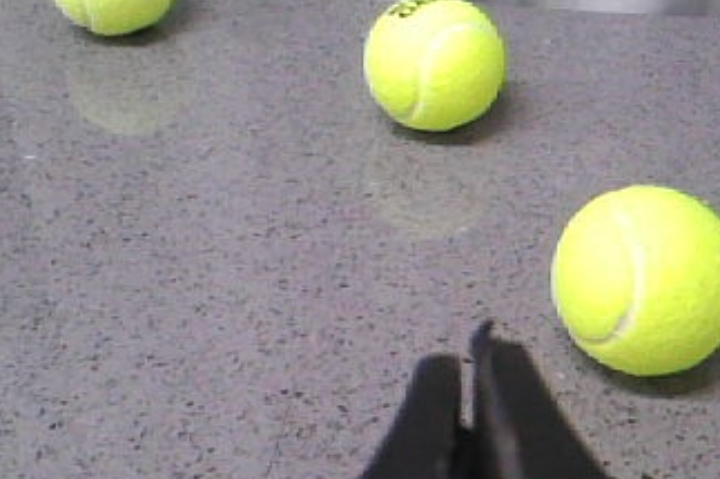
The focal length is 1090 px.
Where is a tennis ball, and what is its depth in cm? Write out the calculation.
Position in the image: (647, 268)
Endpoints: (605, 364), (689, 197)
Apparent size = √((689 - 605)² + (364 - 197)²) = 187 px
Physical size ≈ 6.5 cm
Depth = focal length × physical size / apparent size = 1090 × 6.5 / 187 = 37.9 cm
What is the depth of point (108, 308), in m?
0.421
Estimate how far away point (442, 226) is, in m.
0.473
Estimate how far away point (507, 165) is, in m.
0.515
